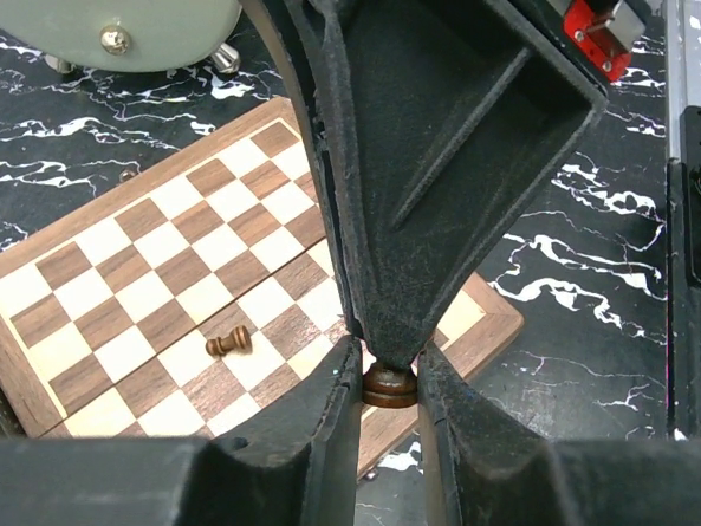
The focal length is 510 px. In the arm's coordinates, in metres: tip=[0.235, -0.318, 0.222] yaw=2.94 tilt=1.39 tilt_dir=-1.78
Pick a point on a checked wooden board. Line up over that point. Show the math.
Checked wooden board: at (188, 257)
Spot straight below the gripper: (389, 349)
Error right in the image ≈ -0.138 m
Error up in the image ≈ 0.141 m
Image right, in the arm's axes = (cos(yaw), sin(yaw)) = (cos(2.94), sin(2.94)) = (-0.980, 0.200)
Image up, in the arm's axes = (-sin(yaw), cos(yaw)) = (-0.200, -0.980)
Move = error right × image right + error up × image up = -0.138 × (-0.980, 0.200) + 0.141 × (-0.200, -0.980) = (0.107, -0.166) m
Goal = tip + move = (0.235, -0.318) + (0.107, -0.166) = (0.342, -0.484) m
Distance to move = √(0.107² + (-0.166)²) = 0.197 m
Lined up already (within 0.02 m)? 0.197 ≥ 0.02, so no
